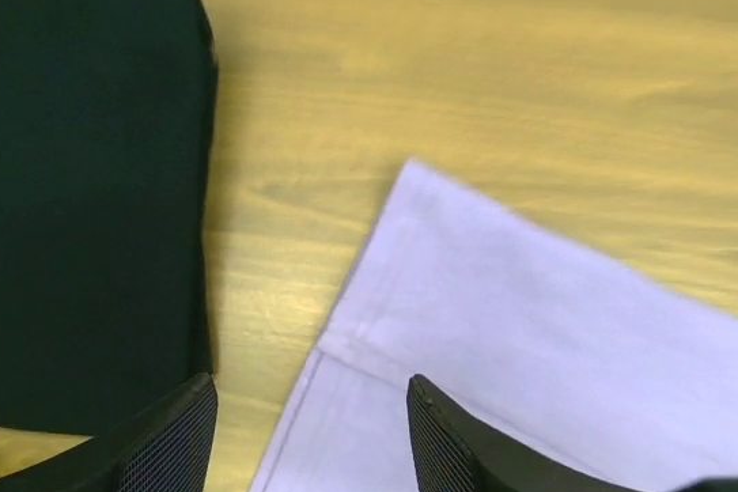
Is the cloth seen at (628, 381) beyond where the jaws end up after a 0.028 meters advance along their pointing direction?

Yes

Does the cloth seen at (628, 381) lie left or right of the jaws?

Right

